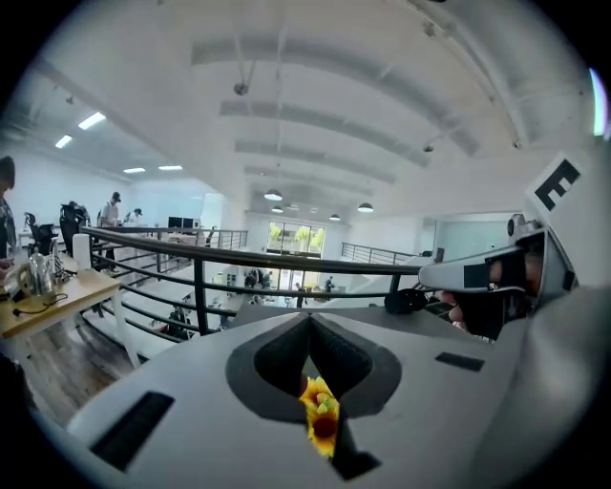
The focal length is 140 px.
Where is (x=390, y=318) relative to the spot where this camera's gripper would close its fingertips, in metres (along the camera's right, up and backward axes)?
(0.475, -0.396, -0.614)

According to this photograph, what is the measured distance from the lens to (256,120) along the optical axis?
9.058 ft

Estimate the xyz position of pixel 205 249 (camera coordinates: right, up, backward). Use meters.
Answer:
(-0.603, -0.046, -0.748)

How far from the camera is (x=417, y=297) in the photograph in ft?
2.66

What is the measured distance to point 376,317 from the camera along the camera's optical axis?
732mm

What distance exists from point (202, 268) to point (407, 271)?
1.44m

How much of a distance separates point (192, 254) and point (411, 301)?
4.621ft

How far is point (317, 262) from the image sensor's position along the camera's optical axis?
2.871 ft

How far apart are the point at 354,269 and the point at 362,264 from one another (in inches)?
3.15

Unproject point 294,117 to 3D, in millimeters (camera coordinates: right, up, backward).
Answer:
(-318, 2854, -2718)

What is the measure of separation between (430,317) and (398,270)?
15.89 inches

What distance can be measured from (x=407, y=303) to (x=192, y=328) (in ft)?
4.80

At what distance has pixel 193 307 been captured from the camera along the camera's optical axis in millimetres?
757

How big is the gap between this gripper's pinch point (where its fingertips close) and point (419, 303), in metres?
1.04

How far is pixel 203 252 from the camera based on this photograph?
28.90 inches

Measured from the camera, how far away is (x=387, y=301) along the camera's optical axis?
84.7 cm

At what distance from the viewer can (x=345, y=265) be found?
2.993 feet

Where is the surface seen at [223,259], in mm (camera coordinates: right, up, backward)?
(-483, -99, -757)

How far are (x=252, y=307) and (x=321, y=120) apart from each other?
12.580 feet

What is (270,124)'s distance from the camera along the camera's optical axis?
2910 mm
